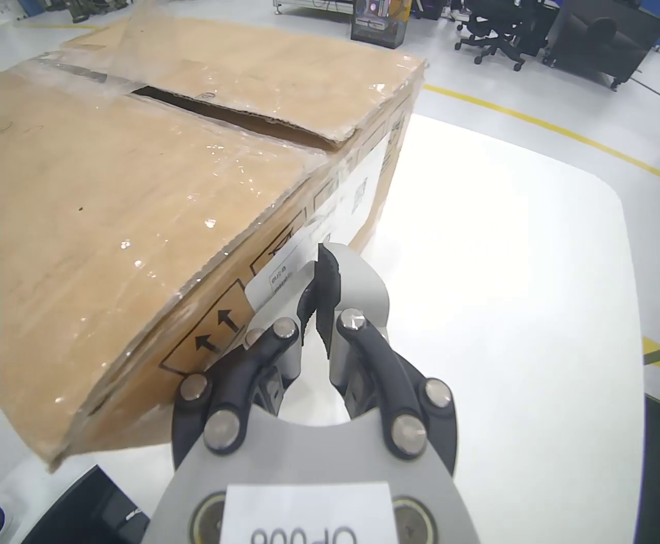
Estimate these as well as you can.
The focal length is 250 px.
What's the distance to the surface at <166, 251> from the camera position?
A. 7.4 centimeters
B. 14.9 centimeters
A

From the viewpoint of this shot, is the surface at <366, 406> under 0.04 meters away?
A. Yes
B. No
B

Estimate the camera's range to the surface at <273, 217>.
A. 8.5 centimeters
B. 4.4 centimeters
A

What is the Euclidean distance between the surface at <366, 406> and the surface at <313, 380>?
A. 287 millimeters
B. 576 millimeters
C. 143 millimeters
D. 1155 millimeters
C

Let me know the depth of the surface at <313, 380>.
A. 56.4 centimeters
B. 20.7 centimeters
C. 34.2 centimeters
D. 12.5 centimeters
B

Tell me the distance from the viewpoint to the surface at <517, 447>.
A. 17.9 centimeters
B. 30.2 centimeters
A

